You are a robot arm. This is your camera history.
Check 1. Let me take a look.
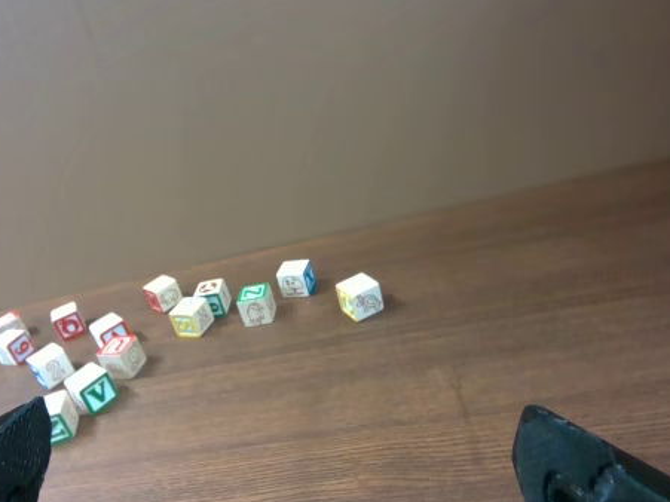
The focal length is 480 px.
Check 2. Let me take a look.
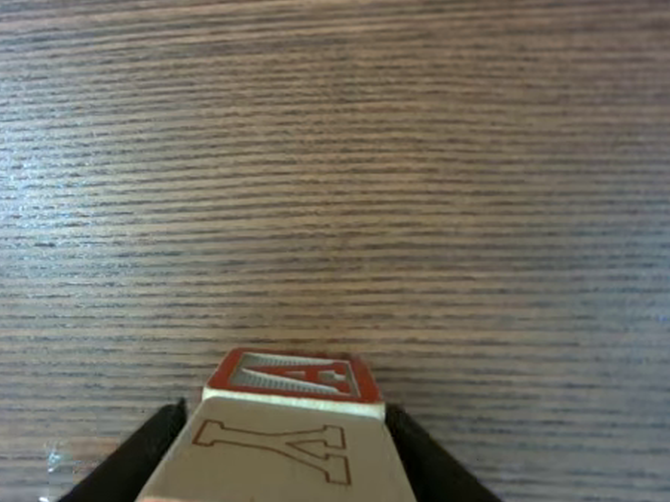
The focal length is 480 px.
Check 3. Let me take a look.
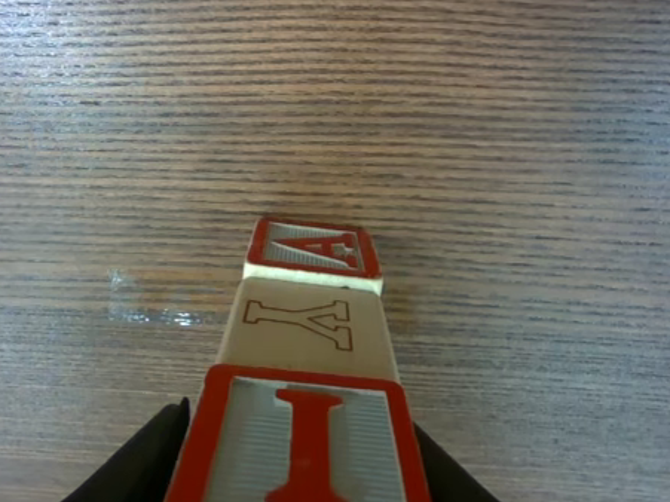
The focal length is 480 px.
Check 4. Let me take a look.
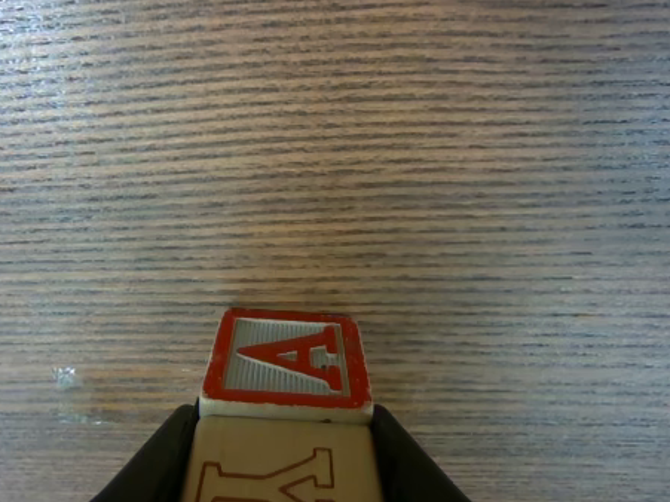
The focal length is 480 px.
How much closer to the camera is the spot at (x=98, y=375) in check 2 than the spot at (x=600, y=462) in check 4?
2.7 centimeters
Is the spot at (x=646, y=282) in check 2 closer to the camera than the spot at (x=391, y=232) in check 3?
yes
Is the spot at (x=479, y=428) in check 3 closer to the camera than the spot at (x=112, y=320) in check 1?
yes
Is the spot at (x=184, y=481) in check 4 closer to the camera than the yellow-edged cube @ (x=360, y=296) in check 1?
yes
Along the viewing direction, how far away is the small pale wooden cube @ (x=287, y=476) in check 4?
6.9 centimeters
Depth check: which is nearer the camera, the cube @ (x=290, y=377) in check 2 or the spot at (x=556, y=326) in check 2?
the cube @ (x=290, y=377) in check 2
